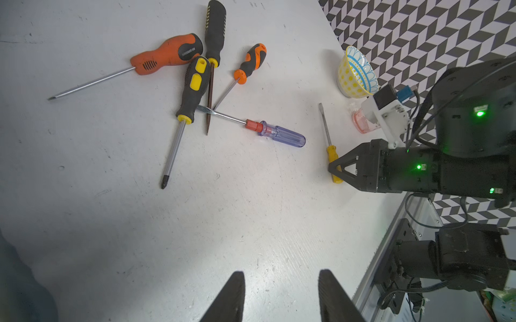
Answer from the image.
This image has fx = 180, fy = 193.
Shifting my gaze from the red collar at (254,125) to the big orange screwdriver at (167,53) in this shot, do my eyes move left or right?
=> Left.
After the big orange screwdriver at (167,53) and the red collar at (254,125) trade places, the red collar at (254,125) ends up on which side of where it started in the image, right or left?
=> Left.
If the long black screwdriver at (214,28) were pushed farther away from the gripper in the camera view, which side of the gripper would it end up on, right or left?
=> Left.
